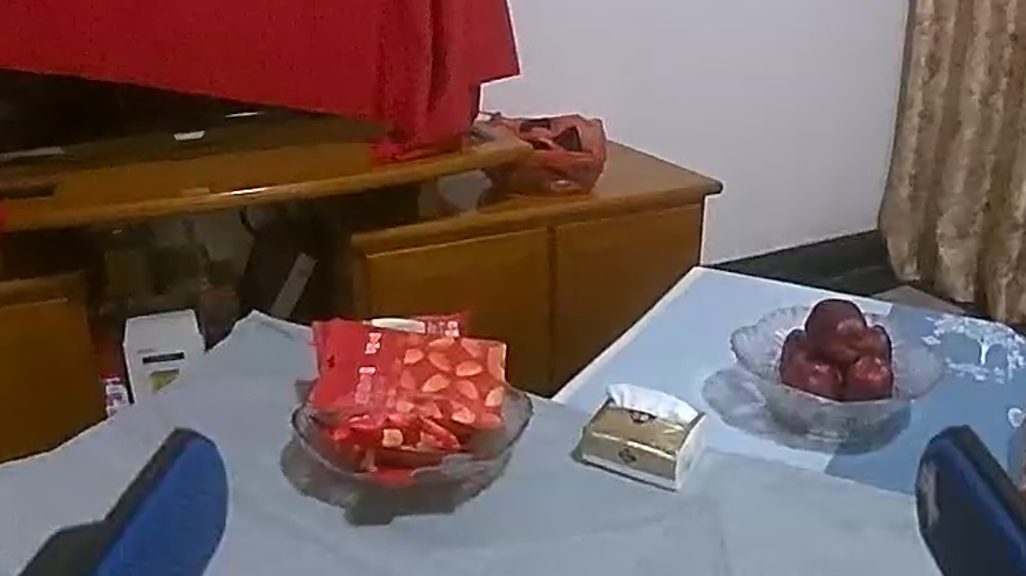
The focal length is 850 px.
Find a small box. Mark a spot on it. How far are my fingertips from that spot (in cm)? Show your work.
Where the fingertips would meet: pixel (572, 427), depth ≈ 13.1 cm
Small box: pixel (647, 436), depth ≈ 89.0 cm
Forward = object depth - fingertip depth = 89.0 - 13.1 = 75.9 cm
Right of the fingertips ≈ 8.0 cm
Down from the fingertips ≈ 21.3 cm
Distance = √(forward² + right² + down²) = √(75.9² + 8.0² + 21.3²) = 79.2 cm
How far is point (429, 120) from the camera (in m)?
1.459
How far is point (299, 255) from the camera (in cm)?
166.7
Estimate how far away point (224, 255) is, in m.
1.701
